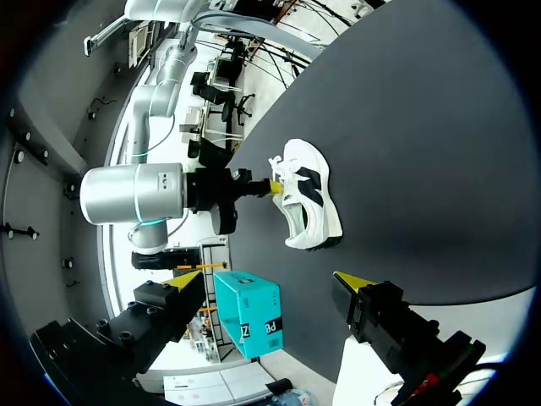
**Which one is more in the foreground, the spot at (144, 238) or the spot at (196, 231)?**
the spot at (144, 238)

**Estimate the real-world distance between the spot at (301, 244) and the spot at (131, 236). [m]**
0.370 meters

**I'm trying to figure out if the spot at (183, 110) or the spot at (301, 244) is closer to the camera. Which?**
the spot at (301, 244)

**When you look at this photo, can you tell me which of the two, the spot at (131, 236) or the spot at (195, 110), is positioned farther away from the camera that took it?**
the spot at (195, 110)

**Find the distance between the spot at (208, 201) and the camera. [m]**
0.274 meters

